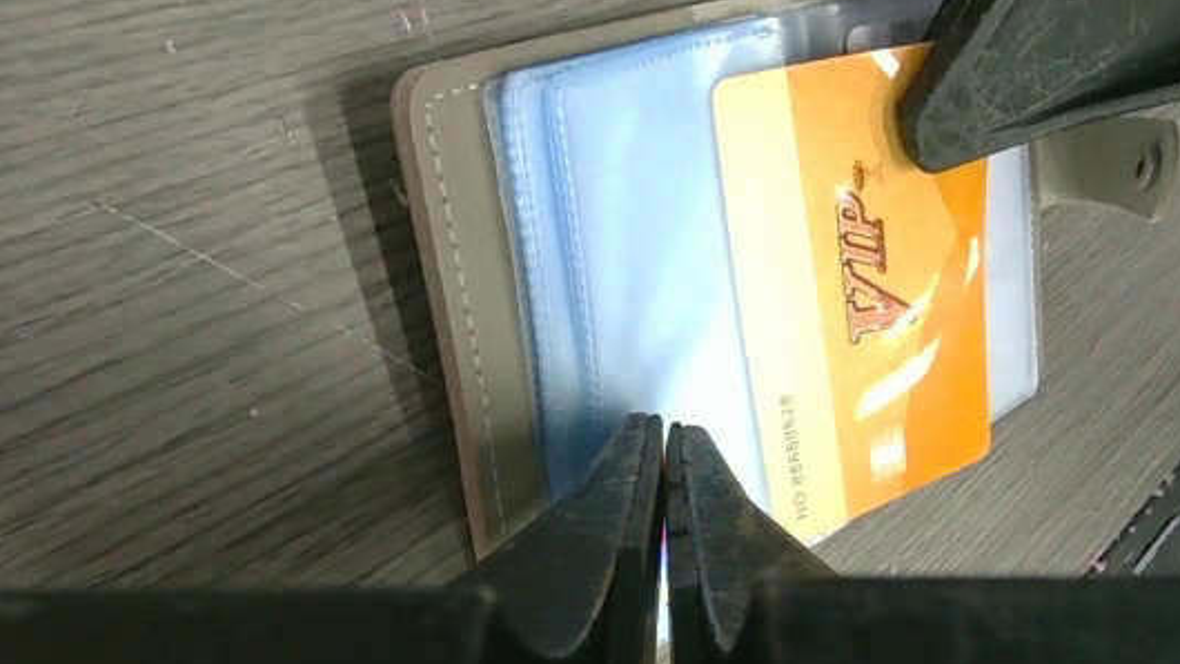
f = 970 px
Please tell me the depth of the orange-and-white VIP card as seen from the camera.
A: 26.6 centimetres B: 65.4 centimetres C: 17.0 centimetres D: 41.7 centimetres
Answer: C
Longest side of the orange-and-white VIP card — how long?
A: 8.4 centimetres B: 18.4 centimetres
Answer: A
